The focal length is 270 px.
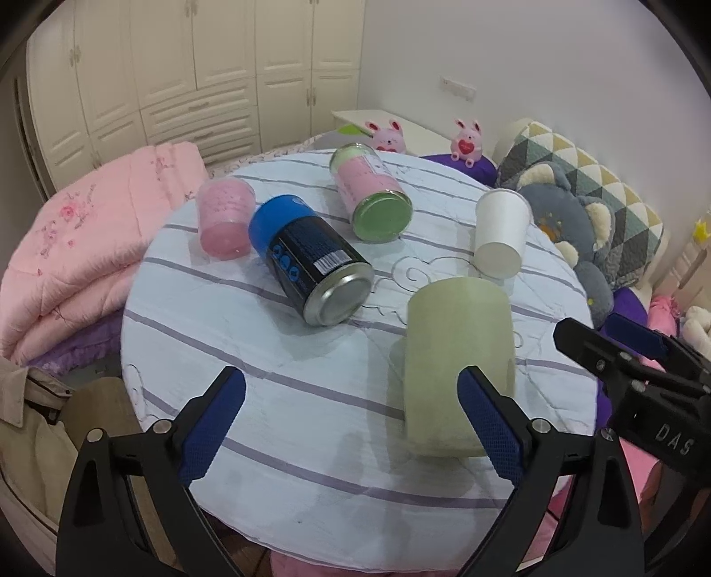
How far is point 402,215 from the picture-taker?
26.6 centimetres

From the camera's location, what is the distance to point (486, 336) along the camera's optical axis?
0.144 m

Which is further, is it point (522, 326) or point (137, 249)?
point (137, 249)

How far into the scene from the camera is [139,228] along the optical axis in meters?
0.565

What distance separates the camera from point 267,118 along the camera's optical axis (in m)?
1.565

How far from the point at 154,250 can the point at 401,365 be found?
29.7 centimetres

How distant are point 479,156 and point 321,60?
4.765 feet

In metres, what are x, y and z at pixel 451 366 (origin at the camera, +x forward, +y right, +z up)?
(0.140, 0.056, -0.041)

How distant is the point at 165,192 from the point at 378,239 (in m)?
0.802

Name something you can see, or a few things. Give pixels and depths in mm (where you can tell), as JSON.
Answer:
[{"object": "pale green cup", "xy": [458, 355], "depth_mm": 141}, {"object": "blue-and-black can", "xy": [311, 262], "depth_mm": 186}, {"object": "pink cup", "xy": [225, 220], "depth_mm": 226}, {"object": "pink quilt", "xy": [76, 249]}, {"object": "pink-and-green jar", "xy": [371, 191], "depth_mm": 248}, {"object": "white paper cup", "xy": [501, 233], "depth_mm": 237}]

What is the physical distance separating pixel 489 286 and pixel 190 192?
0.950m

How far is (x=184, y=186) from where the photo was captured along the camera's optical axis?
0.797m

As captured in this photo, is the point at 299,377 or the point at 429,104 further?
the point at 429,104

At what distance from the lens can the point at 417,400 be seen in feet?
0.467

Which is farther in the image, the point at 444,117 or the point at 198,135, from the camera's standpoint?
the point at 198,135

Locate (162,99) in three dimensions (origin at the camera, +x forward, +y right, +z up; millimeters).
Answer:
(1059, -1147, 1179)

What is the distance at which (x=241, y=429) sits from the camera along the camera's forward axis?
0.515 ft

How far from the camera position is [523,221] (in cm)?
24.8
